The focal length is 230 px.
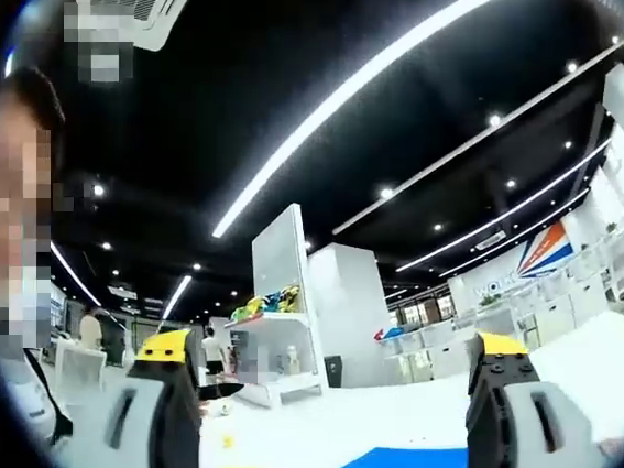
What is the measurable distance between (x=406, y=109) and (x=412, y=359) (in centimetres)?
282.7

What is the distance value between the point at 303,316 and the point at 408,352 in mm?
1757

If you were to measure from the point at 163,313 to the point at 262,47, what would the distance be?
717.4 cm

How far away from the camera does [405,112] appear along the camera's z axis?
1.981m

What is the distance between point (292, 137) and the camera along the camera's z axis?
177.3cm

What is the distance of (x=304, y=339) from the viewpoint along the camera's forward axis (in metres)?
1.308

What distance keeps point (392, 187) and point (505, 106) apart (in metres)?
1.902

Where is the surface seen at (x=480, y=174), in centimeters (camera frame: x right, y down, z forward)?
(261.2, -91.6, 283.3)

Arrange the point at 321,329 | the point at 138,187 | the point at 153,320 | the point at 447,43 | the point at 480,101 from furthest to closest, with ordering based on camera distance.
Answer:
the point at 153,320
the point at 321,329
the point at 138,187
the point at 480,101
the point at 447,43

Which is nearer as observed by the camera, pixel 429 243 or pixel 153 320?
pixel 429 243

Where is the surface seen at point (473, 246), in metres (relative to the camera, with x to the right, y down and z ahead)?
(4.270, 0.366, 5.069)

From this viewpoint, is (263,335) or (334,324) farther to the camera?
(334,324)

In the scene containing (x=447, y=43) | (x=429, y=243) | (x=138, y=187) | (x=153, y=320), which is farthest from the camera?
(x=153, y=320)

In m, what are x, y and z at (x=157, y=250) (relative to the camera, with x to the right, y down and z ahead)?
(-2.747, 0.317, 3.453)

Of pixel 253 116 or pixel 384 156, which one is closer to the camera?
pixel 253 116

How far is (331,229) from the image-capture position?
358.6cm

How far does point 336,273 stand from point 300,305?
1.964 meters

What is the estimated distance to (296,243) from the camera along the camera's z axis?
62.38 inches

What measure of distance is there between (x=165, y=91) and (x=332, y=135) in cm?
174.0

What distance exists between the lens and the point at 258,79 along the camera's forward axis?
1585 mm

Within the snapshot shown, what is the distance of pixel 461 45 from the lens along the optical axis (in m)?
1.241

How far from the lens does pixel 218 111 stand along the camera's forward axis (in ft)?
5.855

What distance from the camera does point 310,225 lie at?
3450mm
